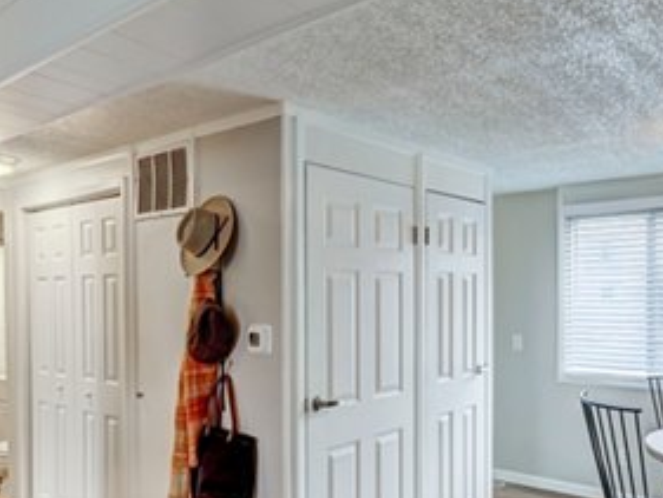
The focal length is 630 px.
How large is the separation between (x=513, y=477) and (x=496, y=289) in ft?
4.85

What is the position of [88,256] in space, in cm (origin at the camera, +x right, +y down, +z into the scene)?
(-134, 6, 379)

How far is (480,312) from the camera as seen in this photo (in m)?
3.75

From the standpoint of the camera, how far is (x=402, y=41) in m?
2.03

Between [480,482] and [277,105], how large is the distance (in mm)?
2505

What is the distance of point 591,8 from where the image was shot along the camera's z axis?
1726 millimetres

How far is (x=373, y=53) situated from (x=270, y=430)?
153 cm

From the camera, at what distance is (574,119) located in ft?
9.15

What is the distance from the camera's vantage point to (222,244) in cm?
282

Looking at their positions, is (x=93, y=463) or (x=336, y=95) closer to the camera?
(x=336, y=95)

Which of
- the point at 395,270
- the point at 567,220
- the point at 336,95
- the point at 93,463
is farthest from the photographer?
the point at 567,220

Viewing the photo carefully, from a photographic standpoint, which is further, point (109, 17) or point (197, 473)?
point (197, 473)

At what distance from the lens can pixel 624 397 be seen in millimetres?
3996

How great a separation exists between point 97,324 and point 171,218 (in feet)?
3.11

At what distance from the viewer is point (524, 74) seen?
7.42ft

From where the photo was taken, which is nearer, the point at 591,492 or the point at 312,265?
the point at 312,265

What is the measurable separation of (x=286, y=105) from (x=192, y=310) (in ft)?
3.25

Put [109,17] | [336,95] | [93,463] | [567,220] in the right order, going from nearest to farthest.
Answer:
[109,17] < [336,95] < [93,463] < [567,220]

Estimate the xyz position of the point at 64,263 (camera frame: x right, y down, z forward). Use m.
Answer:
(-1.53, 0.11, 3.97)

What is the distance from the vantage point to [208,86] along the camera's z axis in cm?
251

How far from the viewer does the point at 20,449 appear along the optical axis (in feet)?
14.2

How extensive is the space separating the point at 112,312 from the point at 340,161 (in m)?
1.61

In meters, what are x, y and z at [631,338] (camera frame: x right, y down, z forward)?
(2.07, 0.62, 4.04)
